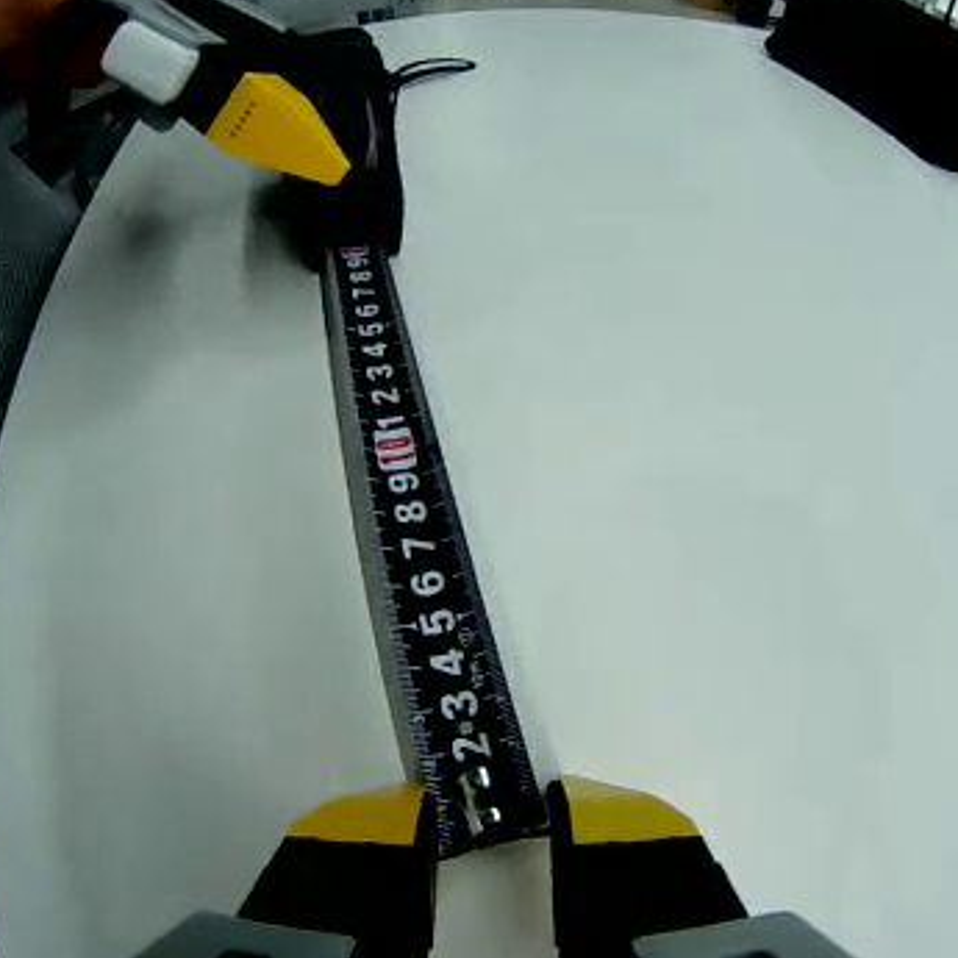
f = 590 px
Please work out how wide the black tape measure at pixel [462, 740] is. Give it in inches. Format: JSON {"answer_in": 1.0}
Estimate how far from the lens the black tape measure at pixel [462, 740] is. Give it in inches. Format: JSON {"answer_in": 4.7}
